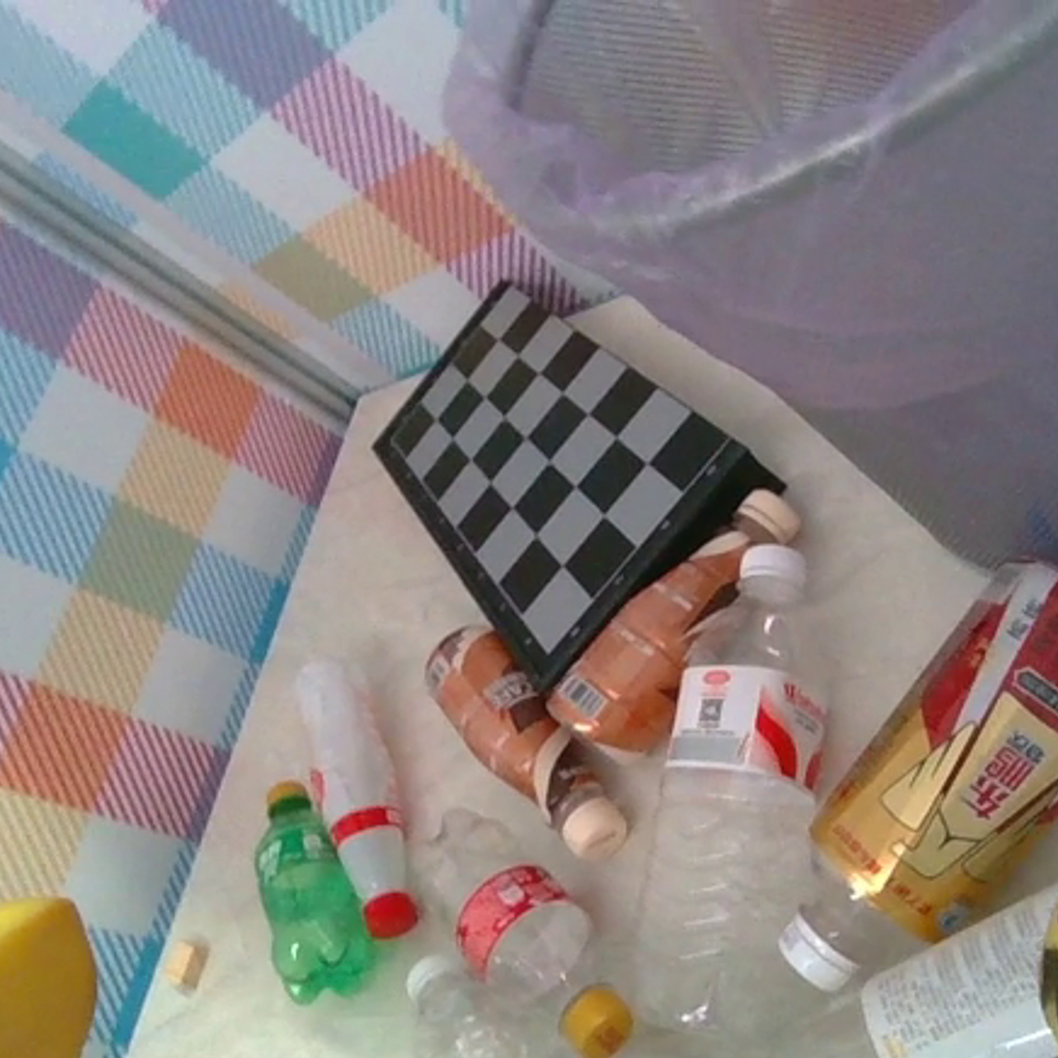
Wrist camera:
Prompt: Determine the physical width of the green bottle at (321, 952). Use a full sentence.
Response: The width across the green bottle at (321, 952) works out to 5.4 centimeters.

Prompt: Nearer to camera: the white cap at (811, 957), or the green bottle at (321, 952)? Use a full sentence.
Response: Of the white cap at (811, 957) and the green bottle at (321, 952), the camera is closer to the white cap.

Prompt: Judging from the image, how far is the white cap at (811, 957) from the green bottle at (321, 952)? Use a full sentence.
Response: The white cap at (811, 957) and the green bottle at (321, 952) are 32.2 centimeters apart.

